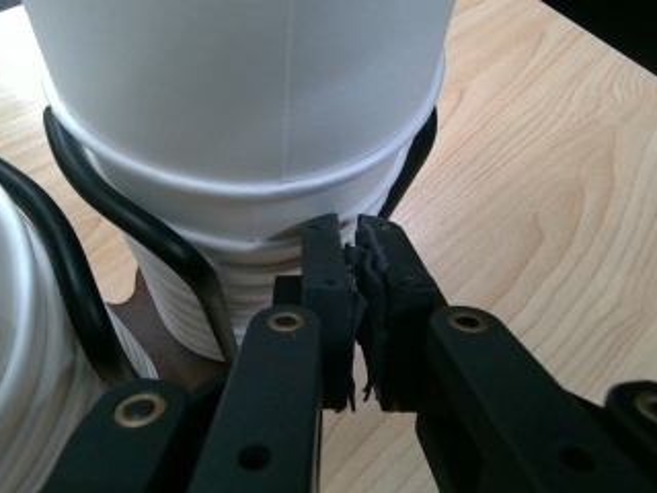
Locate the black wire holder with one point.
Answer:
[140,220]

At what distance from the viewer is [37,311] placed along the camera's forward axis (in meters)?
0.079

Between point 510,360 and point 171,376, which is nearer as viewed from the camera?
point 510,360

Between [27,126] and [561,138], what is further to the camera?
[561,138]

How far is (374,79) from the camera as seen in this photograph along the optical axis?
0.072 metres

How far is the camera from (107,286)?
0.215 metres

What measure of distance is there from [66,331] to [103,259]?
0.147m

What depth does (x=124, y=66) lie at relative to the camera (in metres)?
0.063

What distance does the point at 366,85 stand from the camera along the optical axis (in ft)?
0.237

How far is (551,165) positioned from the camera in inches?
11.97

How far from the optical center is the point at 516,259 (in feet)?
0.864

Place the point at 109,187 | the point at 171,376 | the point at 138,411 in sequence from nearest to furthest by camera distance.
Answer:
the point at 138,411 < the point at 109,187 < the point at 171,376

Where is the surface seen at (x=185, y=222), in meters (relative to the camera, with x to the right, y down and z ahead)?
(-0.029, -0.005, 0.088)

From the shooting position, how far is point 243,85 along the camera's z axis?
65 millimetres

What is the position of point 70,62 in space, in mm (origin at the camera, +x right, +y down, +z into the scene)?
(-40, -29, 67)

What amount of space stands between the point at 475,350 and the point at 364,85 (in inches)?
1.75

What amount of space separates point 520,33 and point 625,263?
0.685 ft

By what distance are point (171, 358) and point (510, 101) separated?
0.286m
